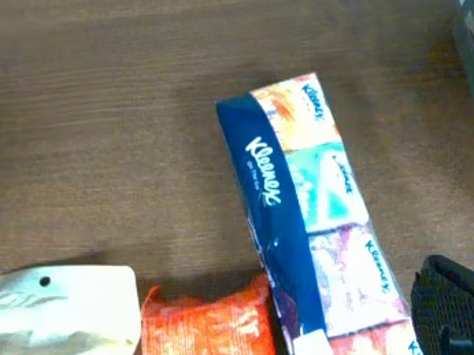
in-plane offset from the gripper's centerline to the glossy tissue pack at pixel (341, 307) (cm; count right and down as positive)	+7.7, +12.3
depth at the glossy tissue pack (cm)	24.1
